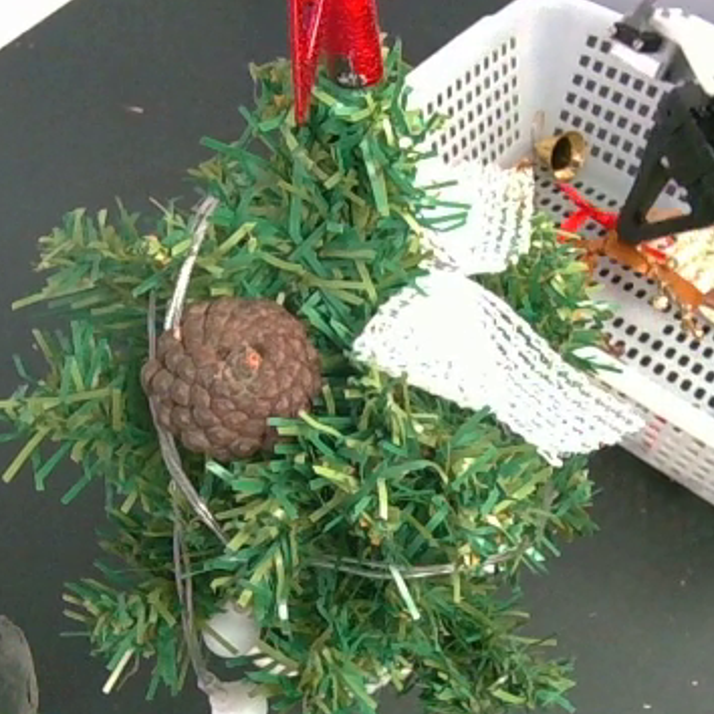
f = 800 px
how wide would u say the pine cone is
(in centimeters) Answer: 3.8 centimetres.
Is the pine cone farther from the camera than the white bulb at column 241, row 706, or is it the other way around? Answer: The white bulb.
